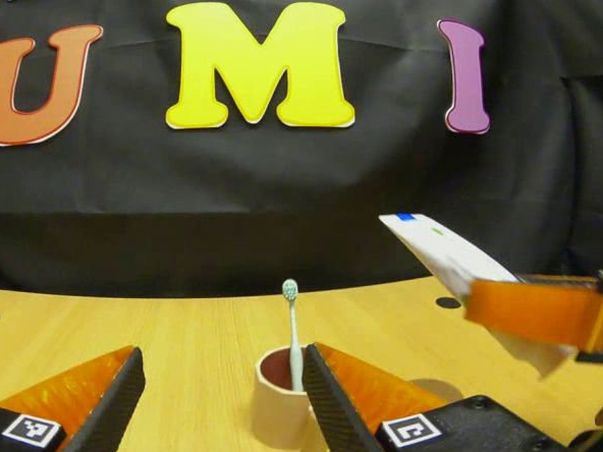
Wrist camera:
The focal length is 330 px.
The distance from the camera to the cup located at <280, 406> comes out to 7.9 inches.
From the viewpoint of this photo, the spot at <305, 249> is 22.8 inches away.
A string stretched from the spot at <259, 17> to the cup located at <280, 406> would measure 26.0 inches.
Between the spot at <91, 4> and the spot at <237, 232>, the distance is 24.1 inches.
From the lens, the spot at <259, 17> is about 19.4 inches away.
The estimated depth of the spot at <91, 4> from the camera is 15.8 inches.
